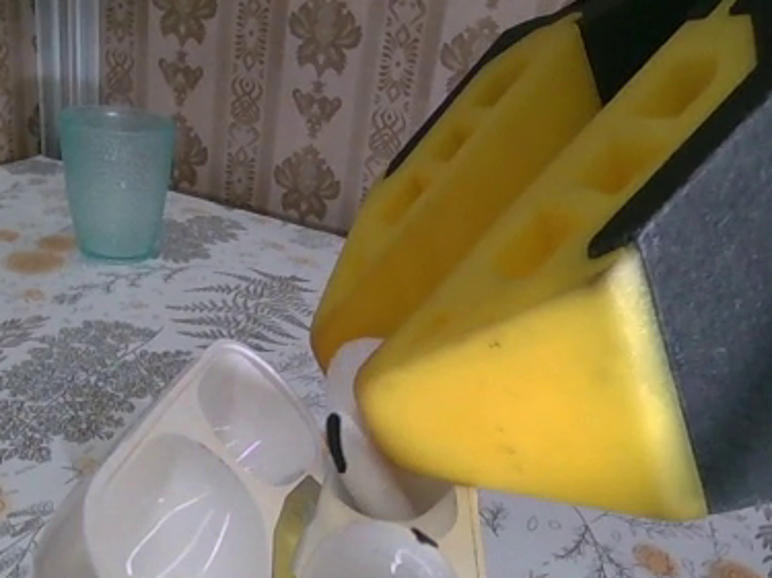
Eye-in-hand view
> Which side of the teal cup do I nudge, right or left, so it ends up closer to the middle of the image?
left
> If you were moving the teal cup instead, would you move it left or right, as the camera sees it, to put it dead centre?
right
